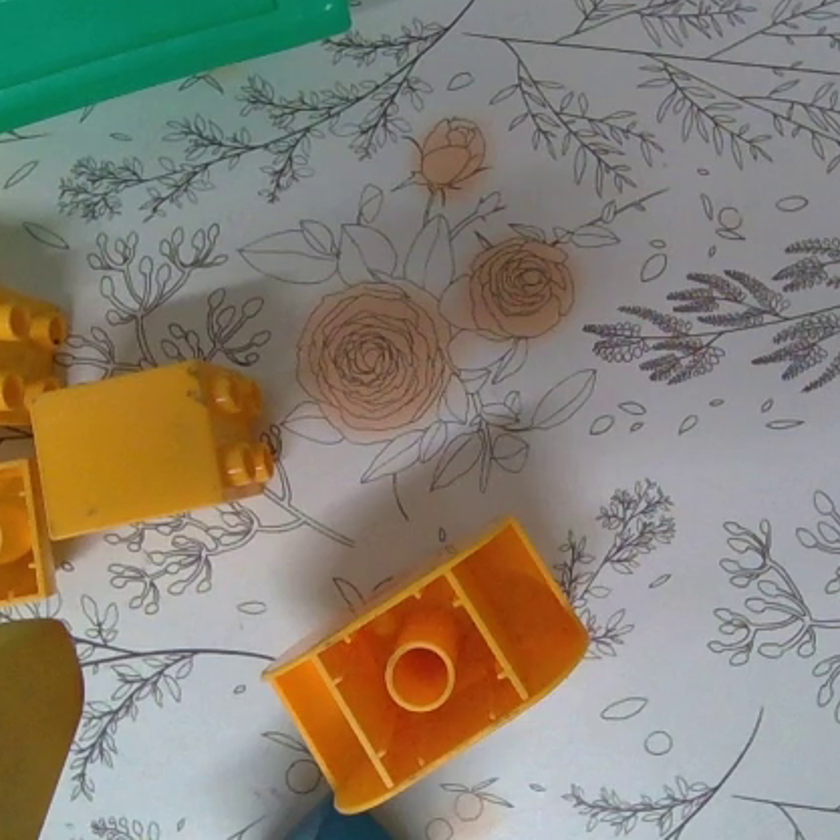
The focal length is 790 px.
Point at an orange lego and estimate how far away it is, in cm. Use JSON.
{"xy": [458, 633], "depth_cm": 16.1}
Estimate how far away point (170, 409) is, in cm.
16.8
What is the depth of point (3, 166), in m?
0.208
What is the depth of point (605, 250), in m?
0.201
